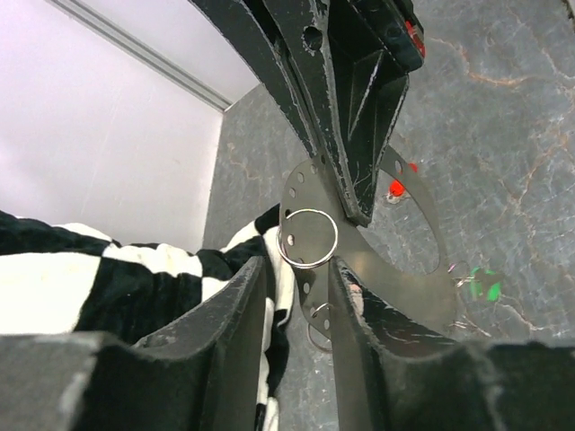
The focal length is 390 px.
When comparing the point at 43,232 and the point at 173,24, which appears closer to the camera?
the point at 43,232

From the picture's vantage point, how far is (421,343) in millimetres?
71

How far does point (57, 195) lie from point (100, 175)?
8.9 centimetres

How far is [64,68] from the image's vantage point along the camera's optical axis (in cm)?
77.1

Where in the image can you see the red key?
[396, 188]

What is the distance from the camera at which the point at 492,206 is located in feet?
1.34

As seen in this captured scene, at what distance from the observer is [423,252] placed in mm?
449

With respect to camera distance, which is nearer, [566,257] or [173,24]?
[566,257]

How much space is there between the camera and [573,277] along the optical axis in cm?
33.3

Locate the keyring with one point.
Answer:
[335,243]

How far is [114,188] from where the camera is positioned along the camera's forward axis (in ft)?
2.54

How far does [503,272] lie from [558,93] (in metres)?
0.20

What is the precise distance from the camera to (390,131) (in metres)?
0.19

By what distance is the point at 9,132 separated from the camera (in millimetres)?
675

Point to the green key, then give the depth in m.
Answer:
(480, 281), 0.391 m

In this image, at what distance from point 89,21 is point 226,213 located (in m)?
0.49

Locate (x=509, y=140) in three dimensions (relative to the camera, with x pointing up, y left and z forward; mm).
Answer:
(83, -247, 421)

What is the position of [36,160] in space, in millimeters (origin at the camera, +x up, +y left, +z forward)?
(97, 439, 692)

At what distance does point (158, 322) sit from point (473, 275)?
36.0 centimetres

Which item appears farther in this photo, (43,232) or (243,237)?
(243,237)
